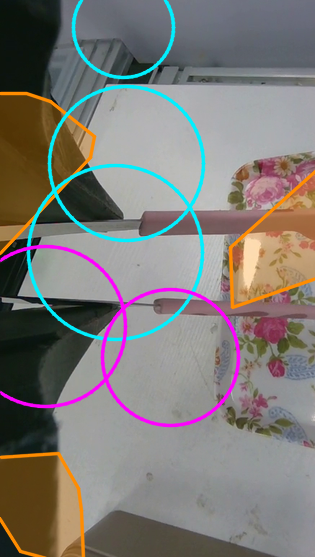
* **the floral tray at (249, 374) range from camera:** 24 centimeters.
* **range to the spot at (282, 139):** 27 centimeters.
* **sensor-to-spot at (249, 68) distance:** 32 centimeters.
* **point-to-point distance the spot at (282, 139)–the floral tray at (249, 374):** 20 centimeters.
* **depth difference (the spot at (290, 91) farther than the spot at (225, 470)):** 4 centimeters.
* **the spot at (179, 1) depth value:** 30 centimeters.
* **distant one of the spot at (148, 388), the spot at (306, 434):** The spot at (148, 388).
